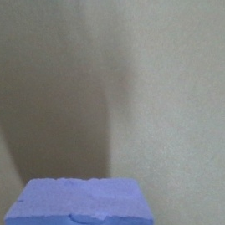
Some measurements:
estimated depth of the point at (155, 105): 8.8 inches
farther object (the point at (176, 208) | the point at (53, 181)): The point at (176, 208)
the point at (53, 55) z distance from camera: 8.4 inches
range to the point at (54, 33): 8.3 inches
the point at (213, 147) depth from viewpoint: 9.2 inches
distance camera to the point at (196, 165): 9.3 inches
